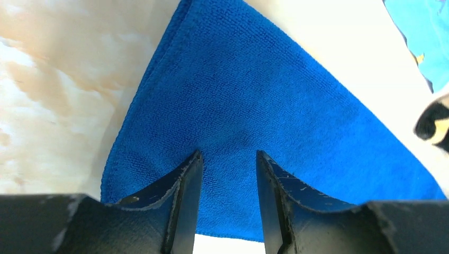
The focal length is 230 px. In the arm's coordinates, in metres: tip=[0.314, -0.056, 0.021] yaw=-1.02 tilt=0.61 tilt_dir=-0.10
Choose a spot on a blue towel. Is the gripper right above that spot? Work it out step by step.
Blue towel: at (238, 95)
Spot straight below the gripper: (222, 149)
Gap right in the picture ≈ 0.010 m
Gap up in the picture ≈ 0.039 m
Picture right, in the arm's axes = (cos(yaw), sin(yaw)) = (cos(-1.02), sin(-1.02)) = (0.523, -0.852)
Picture up, in the arm's axes = (-sin(yaw), cos(yaw)) = (0.852, 0.523)
Move = gap right * picture right + gap up * picture up = 0.010 * (0.523, -0.852) + 0.039 * (0.852, 0.523) = (0.038, 0.012) m
New position = tip + move = (0.314, -0.056) + (0.038, 0.012) = (0.352, -0.044) m
Length of the move = sqrt(0.038^2 + 0.012^2) = 0.040 m
Lined up (within 0.02 m)? 0.040 >= 0.02, so no
